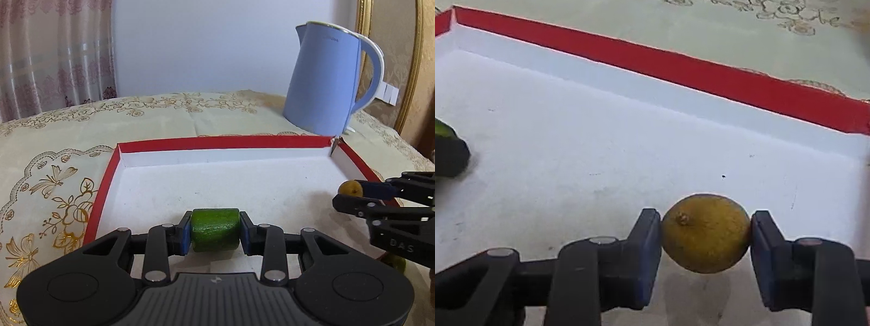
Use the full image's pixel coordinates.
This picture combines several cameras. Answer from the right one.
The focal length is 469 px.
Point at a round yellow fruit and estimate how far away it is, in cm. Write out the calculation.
Pixel: (706, 233)
Edges: (706, 193), (706, 274)
Apparent size = 274 - 193 = 81 px
Physical size ≈ 2.4 cm
Depth = focal length × physical size / apparent size = 469 × 2.4 / 81 = 13.9 cm
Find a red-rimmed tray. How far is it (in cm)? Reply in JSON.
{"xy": [657, 70], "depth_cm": 27.3}
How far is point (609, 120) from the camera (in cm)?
26.4
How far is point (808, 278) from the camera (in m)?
0.094
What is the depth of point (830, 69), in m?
0.358
